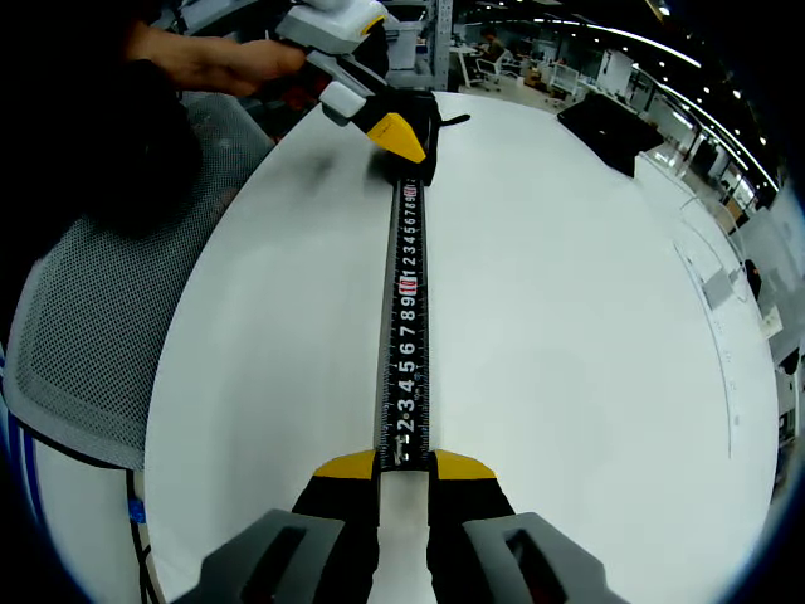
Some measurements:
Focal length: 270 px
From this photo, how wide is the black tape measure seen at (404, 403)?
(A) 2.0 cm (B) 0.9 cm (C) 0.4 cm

(A) 2.0 cm

